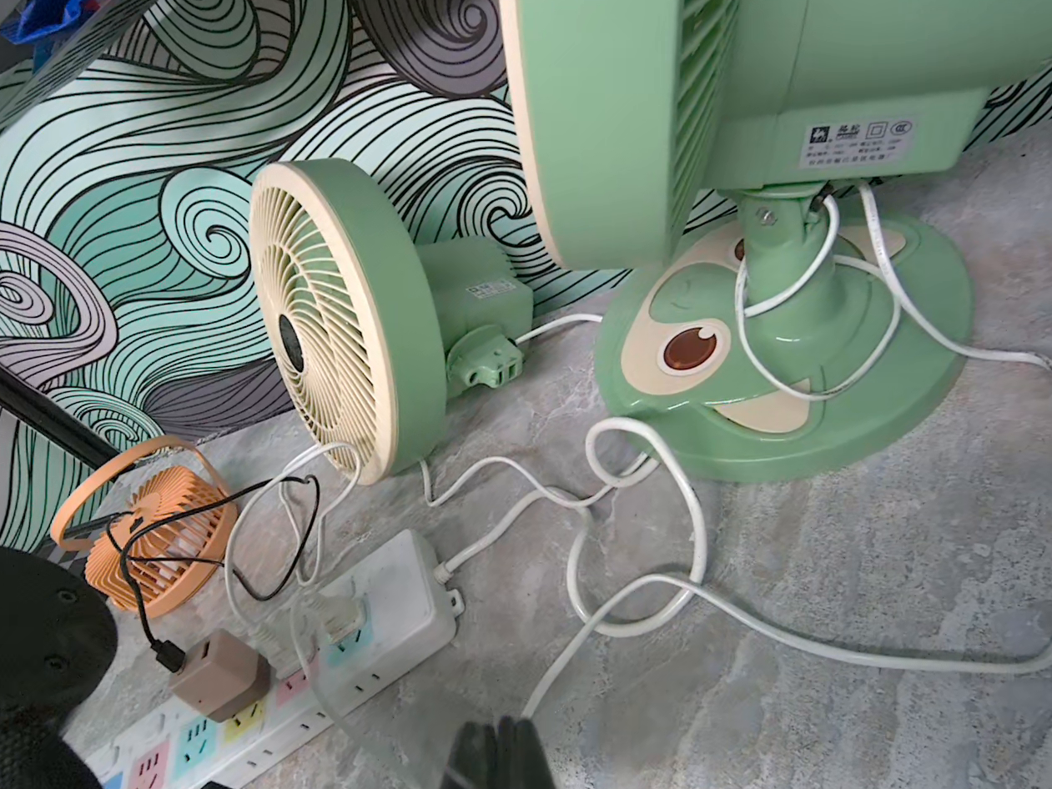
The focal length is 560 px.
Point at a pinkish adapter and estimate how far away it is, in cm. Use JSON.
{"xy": [217, 672], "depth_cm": 34.7}
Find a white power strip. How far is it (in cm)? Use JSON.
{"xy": [269, 719], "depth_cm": 35.7}
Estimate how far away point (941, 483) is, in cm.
27.8
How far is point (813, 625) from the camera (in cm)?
26.9
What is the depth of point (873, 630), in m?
0.255
